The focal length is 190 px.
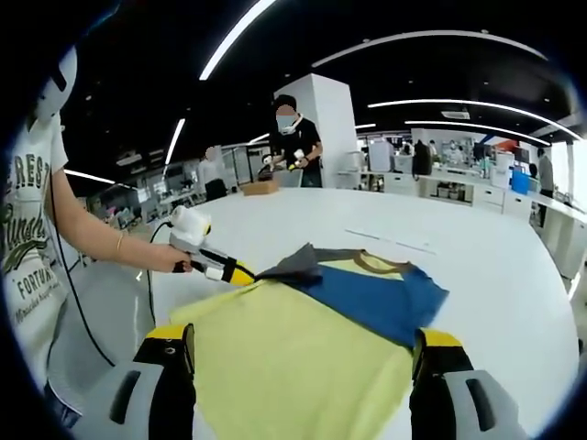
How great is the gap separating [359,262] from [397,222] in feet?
0.990

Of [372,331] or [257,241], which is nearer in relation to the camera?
[372,331]

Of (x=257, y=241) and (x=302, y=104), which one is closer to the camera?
(x=257, y=241)

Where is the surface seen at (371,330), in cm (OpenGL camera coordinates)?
(9.9, -13.1, -24.0)

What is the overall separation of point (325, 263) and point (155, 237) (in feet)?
3.060

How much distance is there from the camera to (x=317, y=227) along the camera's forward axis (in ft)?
2.153

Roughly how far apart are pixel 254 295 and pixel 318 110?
10.034 feet

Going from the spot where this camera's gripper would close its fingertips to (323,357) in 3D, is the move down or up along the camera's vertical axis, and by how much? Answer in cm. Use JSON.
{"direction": "down", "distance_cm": 9.3}

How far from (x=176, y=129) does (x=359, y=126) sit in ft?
17.095

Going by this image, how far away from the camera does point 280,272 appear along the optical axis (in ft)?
1.312

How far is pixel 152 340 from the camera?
65 millimetres

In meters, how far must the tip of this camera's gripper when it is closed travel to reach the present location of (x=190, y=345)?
0.085

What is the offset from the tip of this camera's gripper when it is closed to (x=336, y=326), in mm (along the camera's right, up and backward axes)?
(40, -74, -130)

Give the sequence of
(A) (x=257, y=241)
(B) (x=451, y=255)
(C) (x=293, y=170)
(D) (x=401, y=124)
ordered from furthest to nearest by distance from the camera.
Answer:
(D) (x=401, y=124), (C) (x=293, y=170), (A) (x=257, y=241), (B) (x=451, y=255)

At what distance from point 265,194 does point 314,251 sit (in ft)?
3.571

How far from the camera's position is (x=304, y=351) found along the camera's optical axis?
0.714 feet

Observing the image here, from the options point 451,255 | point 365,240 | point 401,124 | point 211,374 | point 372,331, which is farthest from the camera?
point 401,124

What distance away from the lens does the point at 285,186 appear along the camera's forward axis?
67.17 inches

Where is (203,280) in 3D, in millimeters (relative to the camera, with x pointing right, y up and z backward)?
(-238, -106, -425)

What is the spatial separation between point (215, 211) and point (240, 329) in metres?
1.093

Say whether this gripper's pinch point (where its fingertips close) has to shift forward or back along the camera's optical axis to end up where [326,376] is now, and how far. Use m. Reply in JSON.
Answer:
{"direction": "forward", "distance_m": 0.052}

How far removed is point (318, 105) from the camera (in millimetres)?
2525

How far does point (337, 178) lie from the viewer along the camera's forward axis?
9.703 feet

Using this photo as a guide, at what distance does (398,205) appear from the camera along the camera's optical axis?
78.0 centimetres

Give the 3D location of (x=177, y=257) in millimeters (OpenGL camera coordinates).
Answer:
(-228, -36, -307)

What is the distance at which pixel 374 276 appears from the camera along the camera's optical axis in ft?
1.175

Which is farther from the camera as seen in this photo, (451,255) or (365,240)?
(365,240)
